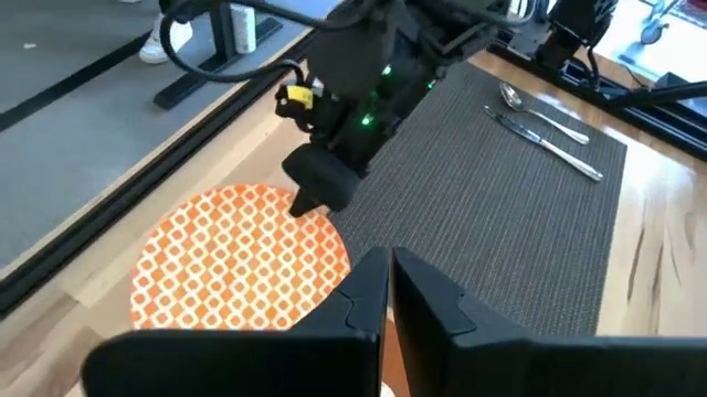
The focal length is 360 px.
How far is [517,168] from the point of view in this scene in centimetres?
55.9

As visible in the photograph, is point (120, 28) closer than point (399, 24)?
No

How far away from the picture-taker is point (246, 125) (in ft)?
1.637

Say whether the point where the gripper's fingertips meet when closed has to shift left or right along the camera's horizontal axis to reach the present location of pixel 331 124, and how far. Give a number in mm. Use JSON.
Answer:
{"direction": "left", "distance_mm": 31}

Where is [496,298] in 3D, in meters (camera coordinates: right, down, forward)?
(0.172, 0.118, 0.437)

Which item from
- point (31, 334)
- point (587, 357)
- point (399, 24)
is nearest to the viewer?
point (587, 357)

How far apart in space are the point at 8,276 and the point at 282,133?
32.8cm

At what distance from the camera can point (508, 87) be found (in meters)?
0.630

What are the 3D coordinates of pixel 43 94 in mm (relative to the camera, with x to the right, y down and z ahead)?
(-1182, -409, 1336)

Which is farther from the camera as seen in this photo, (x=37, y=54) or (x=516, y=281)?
(x=37, y=54)

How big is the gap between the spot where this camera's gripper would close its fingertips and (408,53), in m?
0.199

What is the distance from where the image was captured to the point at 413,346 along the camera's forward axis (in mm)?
78

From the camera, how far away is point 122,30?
156.3 cm

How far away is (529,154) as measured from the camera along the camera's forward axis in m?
0.580

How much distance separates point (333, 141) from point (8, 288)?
34.3cm

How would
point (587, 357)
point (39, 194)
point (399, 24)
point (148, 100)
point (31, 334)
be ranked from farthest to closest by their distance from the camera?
point (148, 100) → point (39, 194) → point (31, 334) → point (399, 24) → point (587, 357)

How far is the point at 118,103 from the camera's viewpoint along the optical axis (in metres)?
1.384

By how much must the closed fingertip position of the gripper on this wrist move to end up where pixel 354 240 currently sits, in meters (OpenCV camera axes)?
(-0.013, 0.028, 0.330)

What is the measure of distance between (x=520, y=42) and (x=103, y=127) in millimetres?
1414

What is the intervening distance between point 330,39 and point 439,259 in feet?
0.972

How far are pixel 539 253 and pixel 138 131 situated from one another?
1.412 m

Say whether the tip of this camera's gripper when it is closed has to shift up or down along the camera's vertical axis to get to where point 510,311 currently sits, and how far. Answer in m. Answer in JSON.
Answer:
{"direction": "down", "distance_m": 0.114}

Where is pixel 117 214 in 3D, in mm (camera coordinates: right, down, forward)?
(-270, 14, 400)

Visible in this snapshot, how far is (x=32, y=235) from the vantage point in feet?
3.577

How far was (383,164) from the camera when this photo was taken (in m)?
0.510

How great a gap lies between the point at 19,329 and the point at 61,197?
1.064 metres

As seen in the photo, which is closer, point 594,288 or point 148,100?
point 594,288
